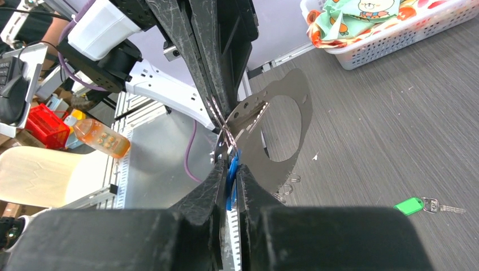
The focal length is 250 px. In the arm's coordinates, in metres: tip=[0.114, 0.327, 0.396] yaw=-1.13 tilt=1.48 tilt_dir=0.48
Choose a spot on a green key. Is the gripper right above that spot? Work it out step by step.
Green key: at (411, 205)
Going straight down, the gripper lands at: (324, 256)
Error right in the picture ≈ 0.159 m
Error up in the picture ≈ 0.067 m
Picture right, in the arm's axes = (cos(yaw), sin(yaw)) = (cos(-1.13), sin(-1.13)) = (0.427, -0.904)
Picture up, in the arm's axes = (-sin(yaw), cos(yaw)) = (0.904, 0.427)
Move = error right * picture right + error up * picture up = 0.159 * (0.427, -0.904) + 0.067 * (0.904, 0.427) = (0.128, -0.115) m
Target = tip + move = (0.114, 0.327) + (0.128, -0.115) = (0.242, 0.212) m
Distance to move = sqrt(0.128^2 + (-0.115)^2) = 0.172 m
Lined up (within 0.02 m)? 0.172 >= 0.02, so no
